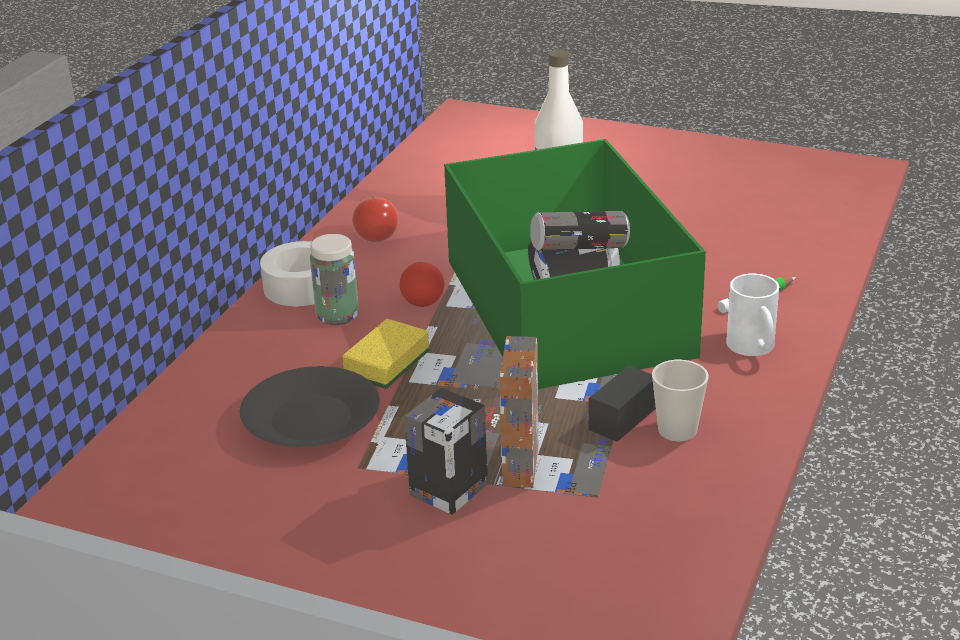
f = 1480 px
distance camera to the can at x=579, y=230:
208 cm
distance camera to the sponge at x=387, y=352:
205 cm
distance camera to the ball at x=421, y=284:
217 cm
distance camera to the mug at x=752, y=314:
204 cm
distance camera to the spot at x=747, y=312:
204 cm
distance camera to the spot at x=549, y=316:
196 cm
